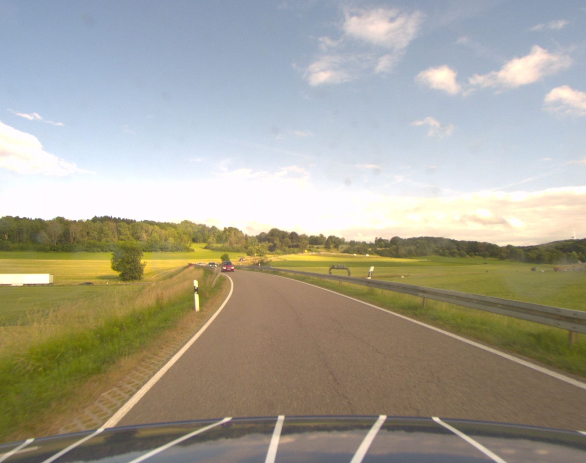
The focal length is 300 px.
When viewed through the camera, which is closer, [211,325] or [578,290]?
[211,325]

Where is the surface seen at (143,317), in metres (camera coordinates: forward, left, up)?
(8.90, 4.68, -2.64)

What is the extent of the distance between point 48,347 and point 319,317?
6.40 m

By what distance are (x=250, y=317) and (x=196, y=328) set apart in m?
1.81

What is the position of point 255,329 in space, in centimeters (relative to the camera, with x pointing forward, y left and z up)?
(737, 97, -248)

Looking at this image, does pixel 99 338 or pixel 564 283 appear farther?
pixel 564 283

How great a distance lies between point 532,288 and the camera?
61.4 metres

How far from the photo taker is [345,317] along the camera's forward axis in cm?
854

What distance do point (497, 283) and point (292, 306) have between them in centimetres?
8116

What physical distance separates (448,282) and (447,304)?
257ft

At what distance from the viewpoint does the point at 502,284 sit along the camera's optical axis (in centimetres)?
7140

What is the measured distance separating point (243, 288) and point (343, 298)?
8.71 meters

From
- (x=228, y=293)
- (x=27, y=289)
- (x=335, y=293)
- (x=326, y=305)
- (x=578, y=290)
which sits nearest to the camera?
(x=326, y=305)

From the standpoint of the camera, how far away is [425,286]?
6769 cm

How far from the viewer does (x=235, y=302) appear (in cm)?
1254

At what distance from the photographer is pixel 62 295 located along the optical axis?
2212 inches

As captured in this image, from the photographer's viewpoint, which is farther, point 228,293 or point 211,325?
point 228,293

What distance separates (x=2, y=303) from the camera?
141ft

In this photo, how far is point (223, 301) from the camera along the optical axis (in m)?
13.2

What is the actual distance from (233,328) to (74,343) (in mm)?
3412

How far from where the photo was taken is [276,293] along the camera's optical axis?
1531cm

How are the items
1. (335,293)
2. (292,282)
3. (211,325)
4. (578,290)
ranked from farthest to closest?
1. (578,290)
2. (292,282)
3. (335,293)
4. (211,325)

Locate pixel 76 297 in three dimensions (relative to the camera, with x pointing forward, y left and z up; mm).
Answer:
(50979, 38704, -11728)
